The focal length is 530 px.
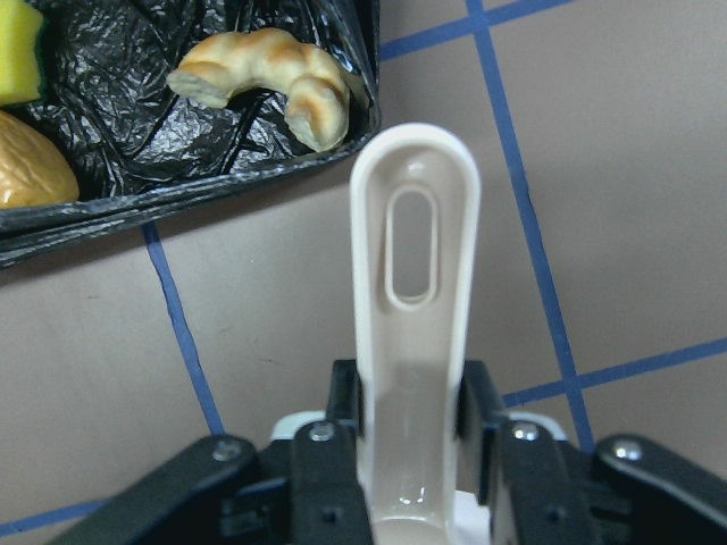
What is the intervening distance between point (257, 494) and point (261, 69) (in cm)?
26.2

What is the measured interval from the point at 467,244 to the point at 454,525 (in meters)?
0.097

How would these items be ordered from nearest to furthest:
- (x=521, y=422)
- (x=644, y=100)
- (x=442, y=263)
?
1. (x=521, y=422)
2. (x=442, y=263)
3. (x=644, y=100)

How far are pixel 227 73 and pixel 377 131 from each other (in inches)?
3.68

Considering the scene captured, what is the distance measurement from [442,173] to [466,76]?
0.219 metres

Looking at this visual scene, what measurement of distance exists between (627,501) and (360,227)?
0.084 metres

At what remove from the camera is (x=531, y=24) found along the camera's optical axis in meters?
0.324

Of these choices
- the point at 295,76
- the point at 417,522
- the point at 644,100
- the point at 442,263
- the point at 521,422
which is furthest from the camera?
the point at 644,100

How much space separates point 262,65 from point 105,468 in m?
0.283

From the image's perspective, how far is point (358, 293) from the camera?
0.466 ft

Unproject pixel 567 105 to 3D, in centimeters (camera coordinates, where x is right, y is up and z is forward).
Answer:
(12.3, 10.3, 32.5)

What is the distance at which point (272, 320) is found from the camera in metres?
0.340

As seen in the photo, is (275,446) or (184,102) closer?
(275,446)

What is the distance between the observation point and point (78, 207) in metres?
0.281

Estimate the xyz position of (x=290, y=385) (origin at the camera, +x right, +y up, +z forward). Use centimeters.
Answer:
(-5.1, -7.5, 34.4)

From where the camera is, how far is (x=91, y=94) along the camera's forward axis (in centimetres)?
33.6

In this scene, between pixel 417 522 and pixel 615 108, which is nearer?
pixel 417 522

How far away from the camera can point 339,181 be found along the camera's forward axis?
13.22 inches

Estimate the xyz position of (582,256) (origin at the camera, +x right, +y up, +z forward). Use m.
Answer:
(0.134, 0.009, 0.329)

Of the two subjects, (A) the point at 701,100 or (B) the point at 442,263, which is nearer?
(B) the point at 442,263

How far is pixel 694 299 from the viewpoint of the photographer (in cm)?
32.9

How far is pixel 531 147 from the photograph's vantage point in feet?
1.074

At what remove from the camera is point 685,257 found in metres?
0.327
